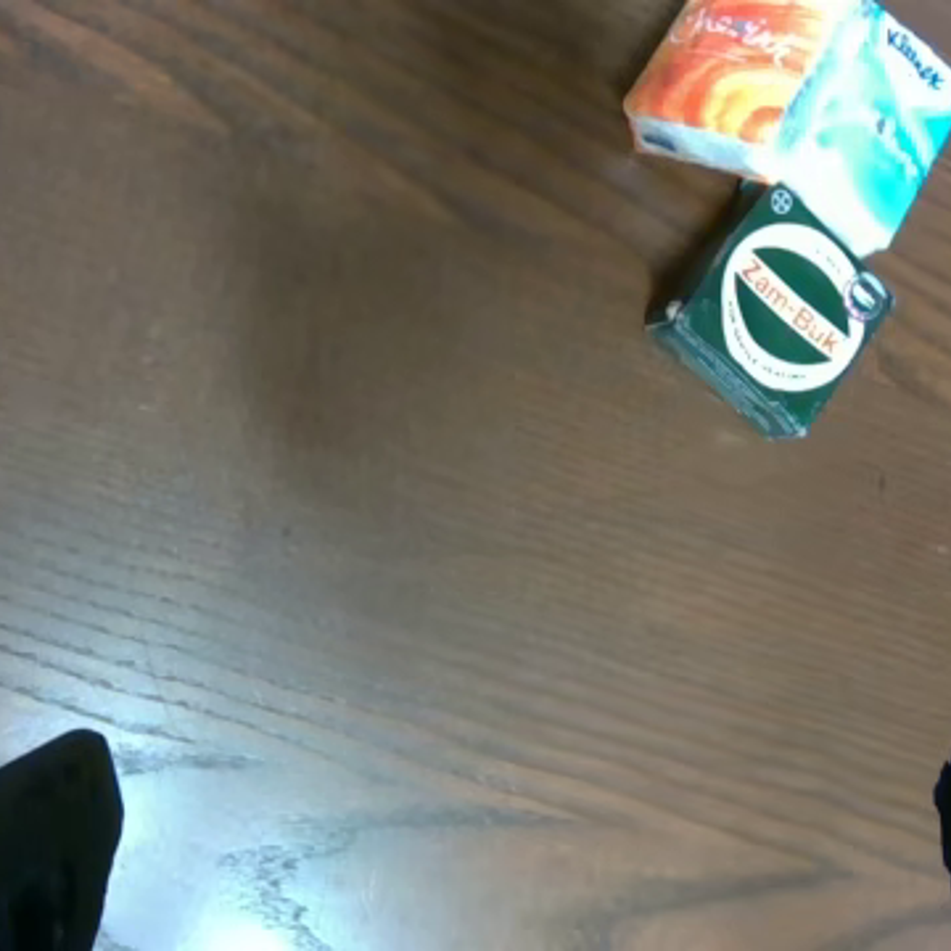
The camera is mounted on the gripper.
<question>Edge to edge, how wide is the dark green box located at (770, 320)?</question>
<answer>6.1 centimetres</answer>
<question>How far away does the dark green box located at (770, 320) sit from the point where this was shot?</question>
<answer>28.5 centimetres</answer>
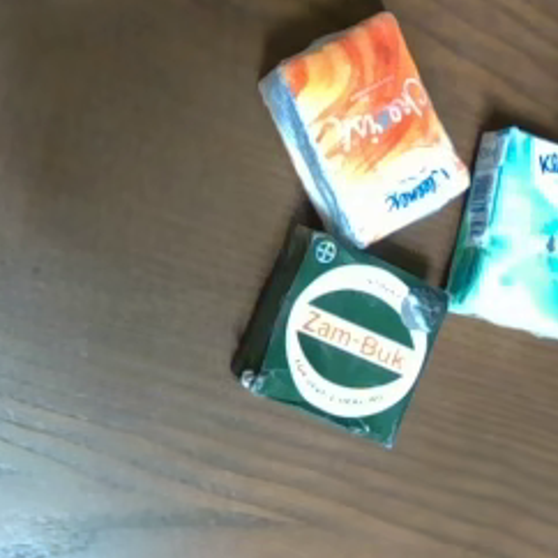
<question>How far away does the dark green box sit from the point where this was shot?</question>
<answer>27.3 centimetres</answer>
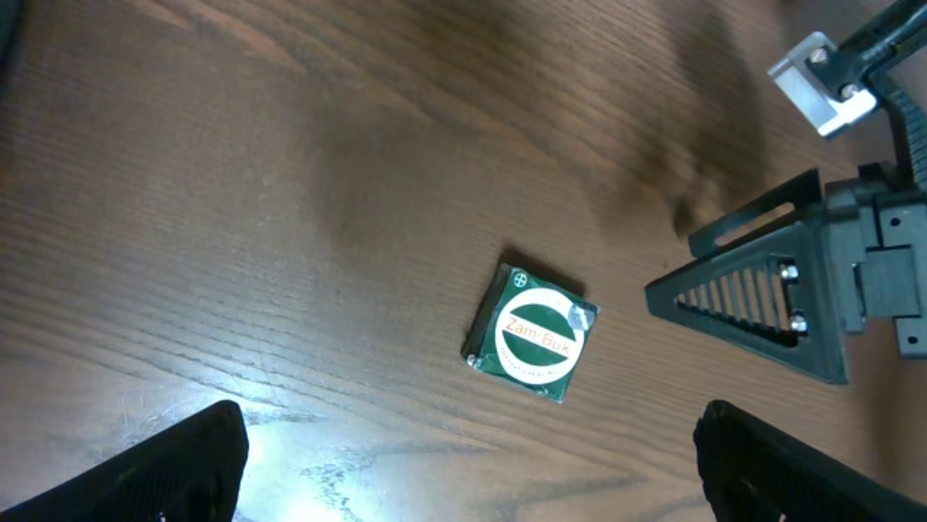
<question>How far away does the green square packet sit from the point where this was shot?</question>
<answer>27.0 centimetres</answer>
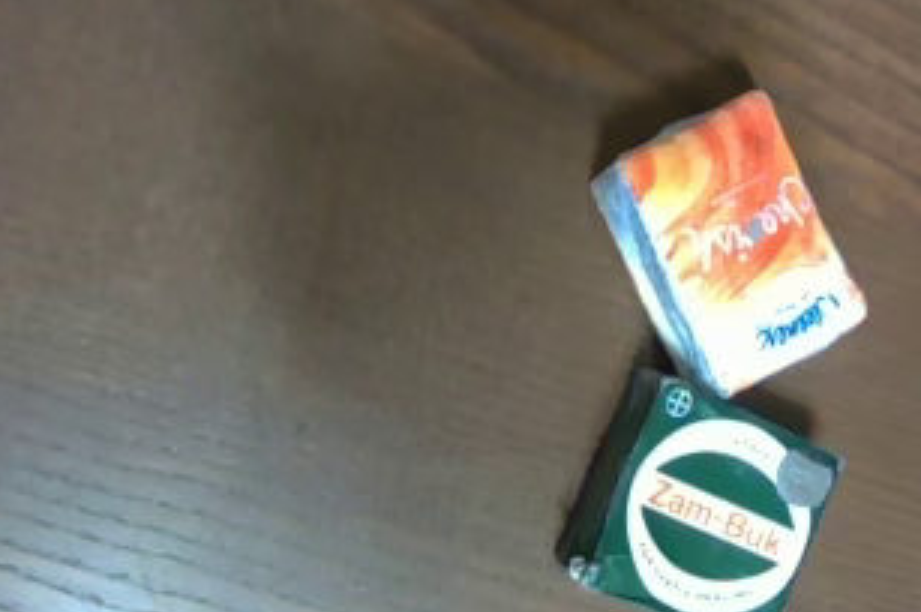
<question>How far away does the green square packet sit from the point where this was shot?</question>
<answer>26.9 centimetres</answer>
